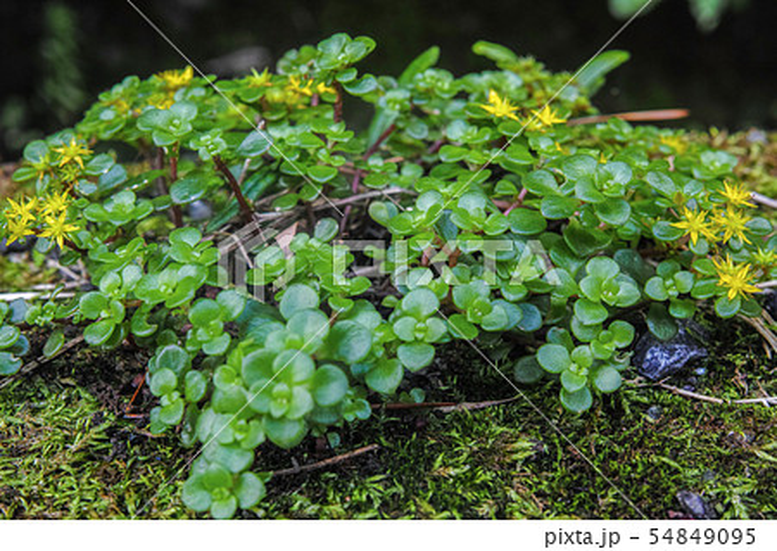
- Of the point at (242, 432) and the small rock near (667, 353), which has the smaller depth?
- the point at (242, 432)
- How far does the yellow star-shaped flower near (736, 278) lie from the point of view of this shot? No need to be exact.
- about 25 cm
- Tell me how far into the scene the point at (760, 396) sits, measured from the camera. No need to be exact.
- about 27 cm
